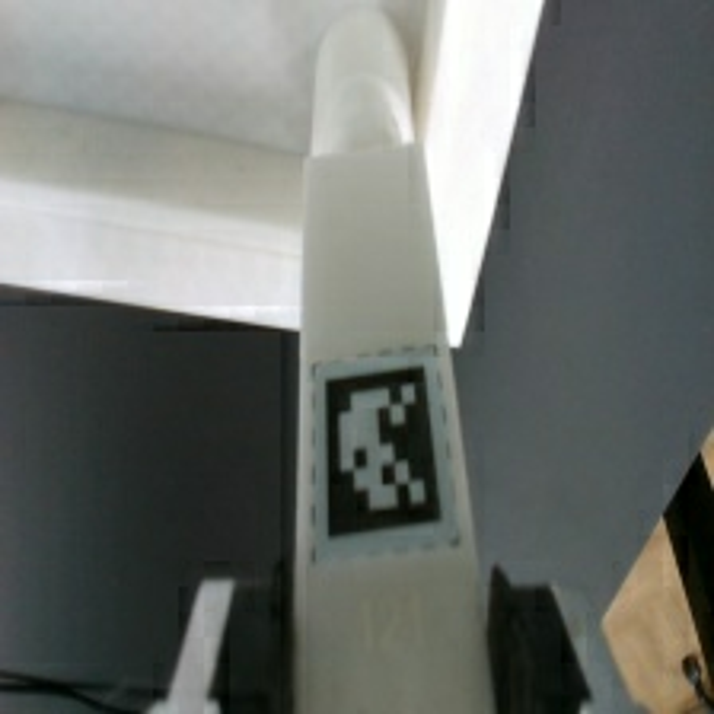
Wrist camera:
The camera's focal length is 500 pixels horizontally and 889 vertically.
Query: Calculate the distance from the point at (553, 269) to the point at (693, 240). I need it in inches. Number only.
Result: 2.3
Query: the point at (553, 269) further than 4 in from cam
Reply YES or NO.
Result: YES
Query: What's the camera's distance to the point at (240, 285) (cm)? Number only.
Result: 18.2
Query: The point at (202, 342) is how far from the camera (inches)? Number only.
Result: 9.2
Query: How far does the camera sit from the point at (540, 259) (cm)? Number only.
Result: 21.8
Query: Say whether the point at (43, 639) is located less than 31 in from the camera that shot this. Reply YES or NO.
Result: YES
